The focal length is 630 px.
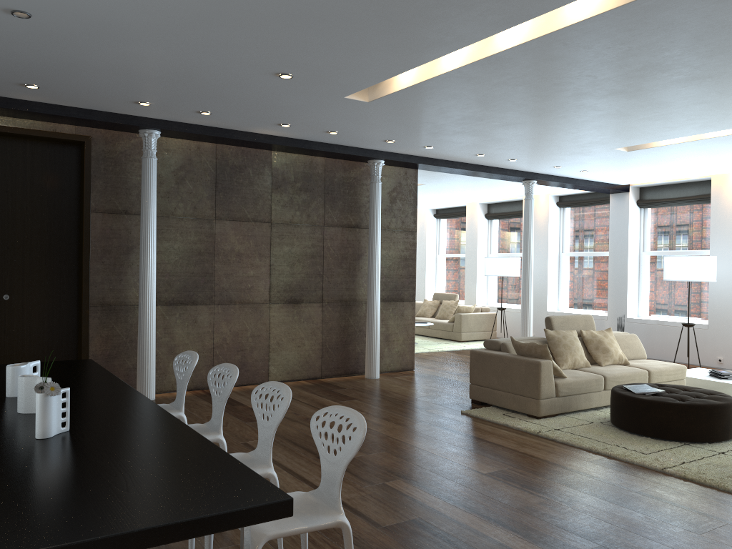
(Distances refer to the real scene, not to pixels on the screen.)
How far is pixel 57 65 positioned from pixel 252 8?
2.08m

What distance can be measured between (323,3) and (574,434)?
410 cm

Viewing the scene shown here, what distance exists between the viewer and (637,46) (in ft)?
14.2

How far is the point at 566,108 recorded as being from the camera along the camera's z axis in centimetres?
596

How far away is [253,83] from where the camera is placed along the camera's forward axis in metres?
5.33

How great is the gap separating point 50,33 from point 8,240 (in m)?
3.04

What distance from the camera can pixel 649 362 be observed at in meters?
7.57

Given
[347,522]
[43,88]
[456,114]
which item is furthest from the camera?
[456,114]

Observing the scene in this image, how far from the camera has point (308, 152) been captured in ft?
26.0

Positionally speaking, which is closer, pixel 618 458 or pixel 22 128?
pixel 618 458

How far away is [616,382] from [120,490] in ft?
19.4

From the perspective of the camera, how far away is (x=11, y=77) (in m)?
5.29

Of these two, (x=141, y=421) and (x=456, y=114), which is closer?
(x=141, y=421)

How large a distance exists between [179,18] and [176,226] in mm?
3580

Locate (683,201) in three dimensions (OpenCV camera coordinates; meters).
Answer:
(5.30, -1.21, 10.58)

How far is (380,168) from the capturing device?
8.44m

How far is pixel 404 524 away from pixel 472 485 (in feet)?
2.78

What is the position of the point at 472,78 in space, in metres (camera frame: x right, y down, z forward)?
(0.85, -1.57, 5.10)

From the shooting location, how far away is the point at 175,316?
23.8 ft

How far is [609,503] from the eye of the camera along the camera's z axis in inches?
157

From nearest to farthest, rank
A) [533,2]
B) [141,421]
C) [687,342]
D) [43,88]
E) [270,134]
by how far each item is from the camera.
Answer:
[141,421] → [533,2] → [43,88] → [270,134] → [687,342]

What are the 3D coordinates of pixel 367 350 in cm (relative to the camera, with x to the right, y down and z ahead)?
(2, 101, 842)

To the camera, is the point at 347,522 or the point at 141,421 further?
the point at 141,421
